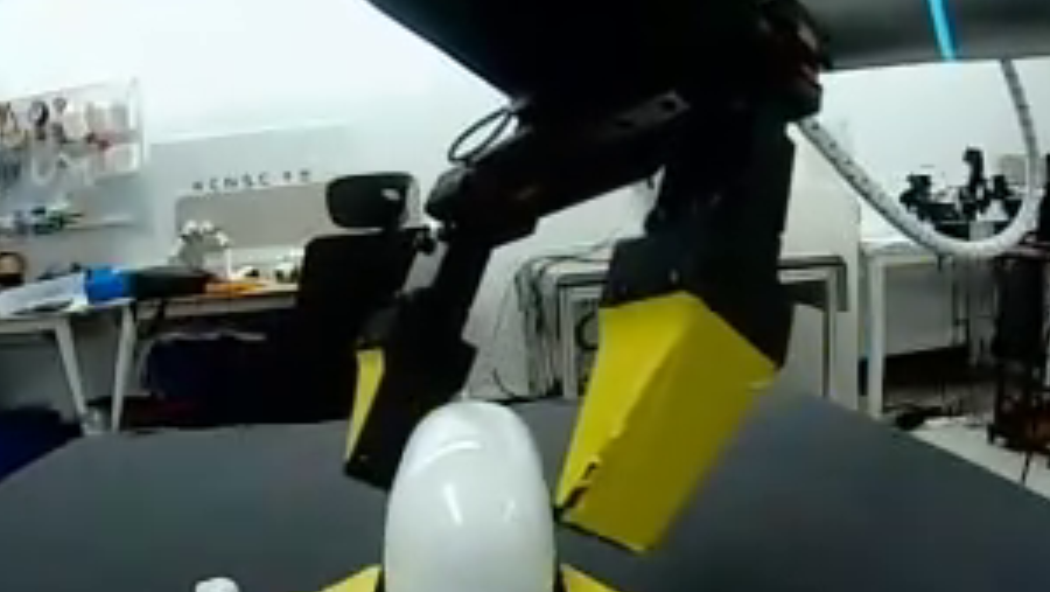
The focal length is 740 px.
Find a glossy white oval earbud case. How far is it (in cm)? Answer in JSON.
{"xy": [467, 516], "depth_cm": 11.2}
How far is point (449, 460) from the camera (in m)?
0.120
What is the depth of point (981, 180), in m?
2.615
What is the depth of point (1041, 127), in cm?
307.8
